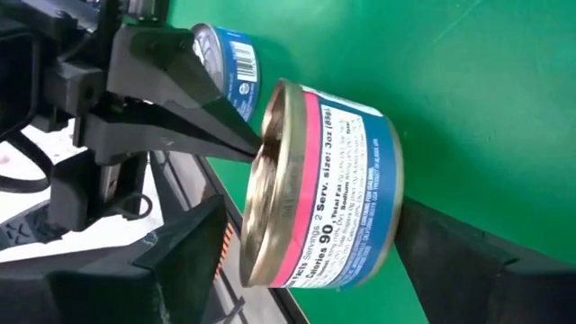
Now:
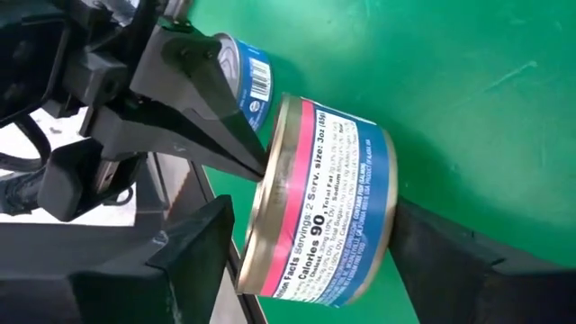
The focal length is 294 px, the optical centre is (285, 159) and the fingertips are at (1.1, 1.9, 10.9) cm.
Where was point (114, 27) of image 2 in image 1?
[83, 34]
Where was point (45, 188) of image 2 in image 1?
[53, 202]
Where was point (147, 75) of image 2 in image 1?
[120, 73]
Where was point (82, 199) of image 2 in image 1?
[89, 207]
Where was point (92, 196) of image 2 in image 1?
[100, 204]
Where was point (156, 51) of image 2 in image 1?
[124, 49]
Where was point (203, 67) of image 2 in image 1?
[178, 58]
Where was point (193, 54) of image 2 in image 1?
[164, 46]
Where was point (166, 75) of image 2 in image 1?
[140, 71]
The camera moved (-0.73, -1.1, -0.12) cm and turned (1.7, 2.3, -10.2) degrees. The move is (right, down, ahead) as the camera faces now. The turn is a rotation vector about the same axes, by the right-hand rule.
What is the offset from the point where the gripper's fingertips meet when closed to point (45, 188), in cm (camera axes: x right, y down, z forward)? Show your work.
In image 1: (53, 202)
Lens distortion: small
With the camera's turn undone = (53, 202) rotated by (-1.7, -2.3, 10.2) degrees = (28, 168)
Disparity in y = 168 - 188 = -20 px
Pixels from centre = 168 - 159 = 9 px
Depth = (focal length × move down - pixels from centre × move ahead) / disparity = (294 × (-1.1) - 9 × (-0.12)) / (-20) = (-323.4 - (-1.08)) / (-20) = -322.32 / (-20) = 16.1 cm
Right of the camera ≈ -13.4 cm
Down from the camera ≈ 1.6 cm
Offset = (right, down, depth) - fingertips = (-13.4, 1.6, 16.1) - (1.1, 1.9, 10.9) = (-14.5, -0.3, 5.2) cm
Between the fingers? no
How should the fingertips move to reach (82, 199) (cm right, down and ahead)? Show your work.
In image 1: (89, 207)
Lens distortion: small
With the camera's turn undone = (89, 207) rotated by (-1.7, -2.3, 10.2) degrees = (64, 180)
Disparity in y = 180 - 199 = -19 px
Pixels from centre = 180 - 159 = 21 px
Depth = (focal length × move down - pixels from centre × move ahead) / disparity = (294 × (-1.1) - 21 × (-0.12)) / (-19) = (-323.4 - (-2.52)) / (-19) = -320.88 / (-19) = 16.9 cm
Right of the camera ≈ -11.9 cm
Down from the camera ≈ 2.3 cm
Offset = (right, down, depth) - fingertips = (-11.9, 2.3, 16.9) - (1.1, 1.9, 10.9) = (-13.0, 0.4, 6.0) cm
Between the fingers? no
